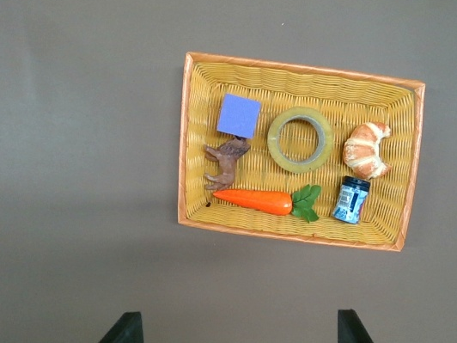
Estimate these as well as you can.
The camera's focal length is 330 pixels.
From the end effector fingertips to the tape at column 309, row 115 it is 17.6 inches.
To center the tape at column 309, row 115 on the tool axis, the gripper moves 3.7 inches right and 5.7 inches up.
